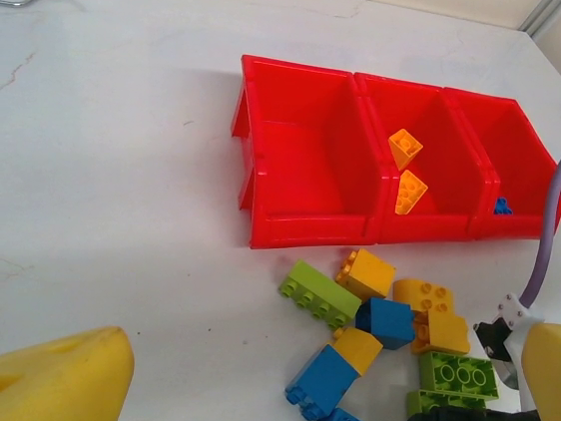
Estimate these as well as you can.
What is the fingertip distance to the blue brick located at [326, 375]? -> About 0.209 m.
How close are the fingertips to the lime green lego located at [313, 292], distance-wise? -> About 0.224 m.
